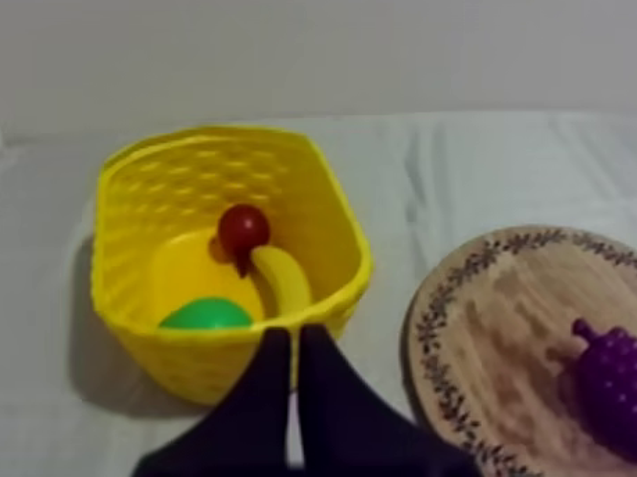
Need depth of the small red fruit from the camera. Answer in millimetres. Just the number.
Answer:
508
How far would I have to move to get from the small red fruit near (243, 226) to the banana near (282, 282) in a straight line in millimetres? Just the number.
Answer:
74
Give your best guess for how wide the small red fruit is. Answer in millimetres. Just the number.
Answer:
41
From this vantage point, how far off is the banana in millimetres? Just the number.
Answer:
465
